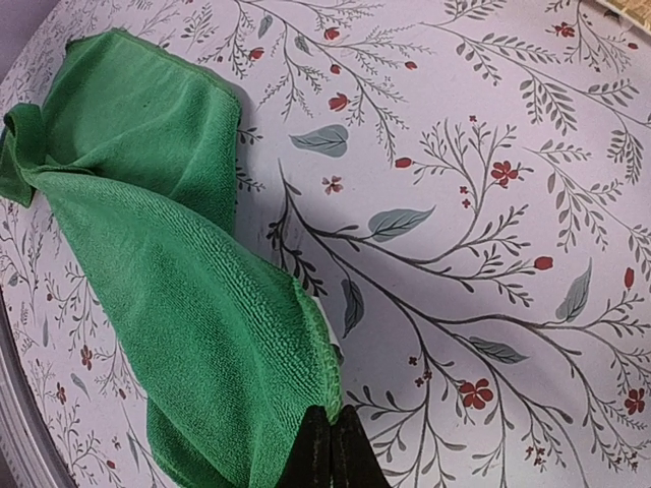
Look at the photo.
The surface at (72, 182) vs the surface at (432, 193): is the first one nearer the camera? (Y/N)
N
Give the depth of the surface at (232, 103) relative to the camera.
The camera is separated from the surface at (232, 103) by 0.199 m.
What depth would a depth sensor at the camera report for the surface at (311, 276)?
The camera's distance to the surface at (311, 276) comes out to 0.171 m.
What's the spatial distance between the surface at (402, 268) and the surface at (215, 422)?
A string stretched from the surface at (402, 268) to the surface at (215, 422) would measure 0.127 m.
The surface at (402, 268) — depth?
The surface at (402, 268) is at a depth of 0.159 m.
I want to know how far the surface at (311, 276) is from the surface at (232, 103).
A string stretched from the surface at (311, 276) to the surface at (232, 103) would measure 0.118 m.
